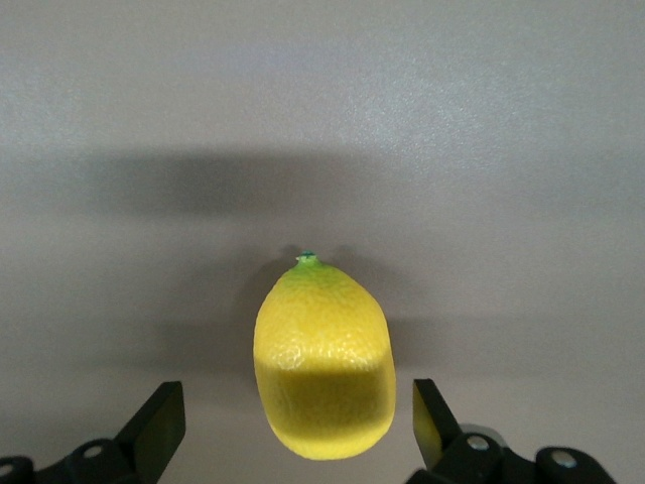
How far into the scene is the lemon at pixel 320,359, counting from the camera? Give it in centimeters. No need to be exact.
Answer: I'd estimate 15 centimeters.
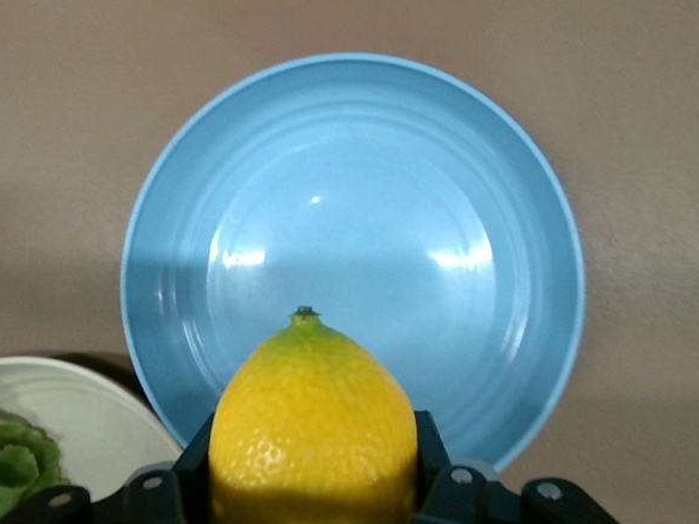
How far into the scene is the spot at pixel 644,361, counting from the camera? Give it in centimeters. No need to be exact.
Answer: I'd estimate 20 centimeters.
